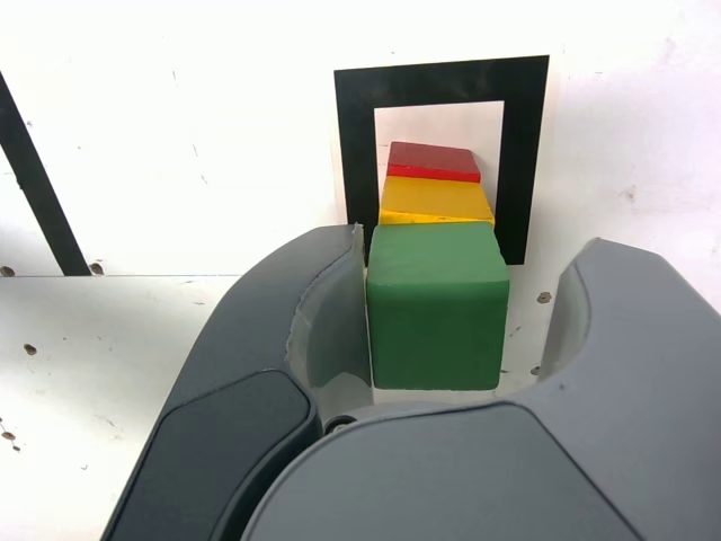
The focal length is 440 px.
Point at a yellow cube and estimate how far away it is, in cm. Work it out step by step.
Pixel: (411, 200)
Endpoints: (382, 199), (487, 201)
Span in the image = sqrt((487 - 382)**2 + (201 - 199)**2) = 105 px
Physical span ~ 4.0 cm
Distance from the camera = focal length * physical span / span in the image = 440 * 4.0 / 105 = 16.8 cm
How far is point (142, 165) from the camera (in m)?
0.24
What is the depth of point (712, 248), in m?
0.23
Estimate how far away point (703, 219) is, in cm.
22.3
